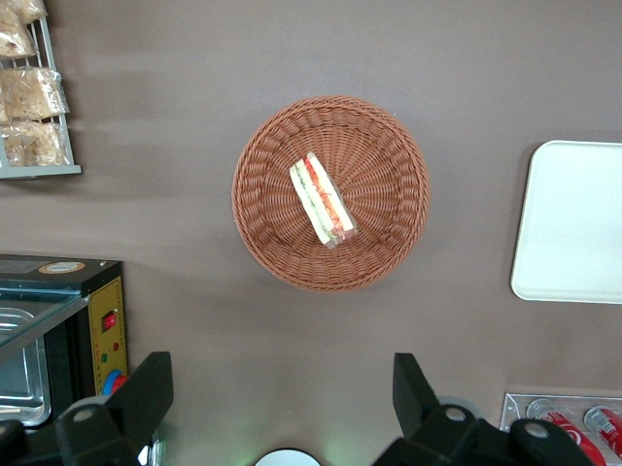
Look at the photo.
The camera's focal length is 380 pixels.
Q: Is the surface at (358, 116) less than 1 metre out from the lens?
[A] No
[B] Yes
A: B
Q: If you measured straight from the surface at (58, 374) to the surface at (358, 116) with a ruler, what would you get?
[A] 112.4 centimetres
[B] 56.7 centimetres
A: B
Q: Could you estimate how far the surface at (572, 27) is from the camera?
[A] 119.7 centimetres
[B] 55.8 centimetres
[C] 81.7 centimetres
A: B
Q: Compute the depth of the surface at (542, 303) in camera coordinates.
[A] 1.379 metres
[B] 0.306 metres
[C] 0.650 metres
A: C
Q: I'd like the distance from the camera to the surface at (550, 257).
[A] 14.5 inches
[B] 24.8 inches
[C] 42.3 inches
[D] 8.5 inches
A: B
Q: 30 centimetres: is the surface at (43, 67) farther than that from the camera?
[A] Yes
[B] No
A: A
